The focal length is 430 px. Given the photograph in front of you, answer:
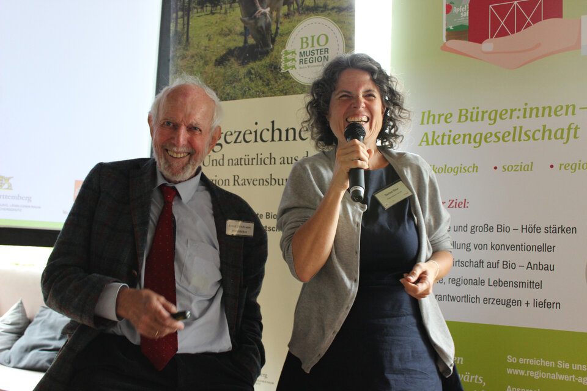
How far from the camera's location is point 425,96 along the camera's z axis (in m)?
2.41

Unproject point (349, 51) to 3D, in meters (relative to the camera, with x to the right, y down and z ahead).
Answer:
(0.33, -0.86, 2.56)

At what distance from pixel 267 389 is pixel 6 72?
11.0 ft

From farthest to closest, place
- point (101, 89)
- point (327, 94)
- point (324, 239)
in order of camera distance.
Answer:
point (101, 89) → point (327, 94) → point (324, 239)

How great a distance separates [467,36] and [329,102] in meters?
1.11

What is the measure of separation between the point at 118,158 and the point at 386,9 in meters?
2.33

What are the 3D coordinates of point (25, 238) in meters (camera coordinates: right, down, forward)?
(-2.22, 0.36, 3.55)

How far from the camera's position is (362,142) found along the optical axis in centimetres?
141

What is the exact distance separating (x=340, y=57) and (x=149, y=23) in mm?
2438

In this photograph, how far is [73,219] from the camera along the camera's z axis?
153cm

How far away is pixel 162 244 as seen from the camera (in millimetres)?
1600

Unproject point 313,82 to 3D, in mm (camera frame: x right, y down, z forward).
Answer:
(85, -471, 1782)

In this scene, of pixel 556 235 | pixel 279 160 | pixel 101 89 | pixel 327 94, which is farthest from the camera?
pixel 101 89

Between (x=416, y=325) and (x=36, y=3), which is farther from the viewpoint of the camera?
(x=36, y=3)

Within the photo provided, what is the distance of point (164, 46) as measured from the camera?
3496 millimetres

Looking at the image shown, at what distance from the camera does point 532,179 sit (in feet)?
7.12

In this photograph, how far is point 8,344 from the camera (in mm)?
3172

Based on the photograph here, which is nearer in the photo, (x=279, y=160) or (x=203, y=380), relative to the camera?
(x=203, y=380)

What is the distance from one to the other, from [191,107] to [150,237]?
556mm

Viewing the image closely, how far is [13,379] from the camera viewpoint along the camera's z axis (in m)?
2.85

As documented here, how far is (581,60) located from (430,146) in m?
0.80

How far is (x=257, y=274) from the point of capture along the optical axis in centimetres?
184
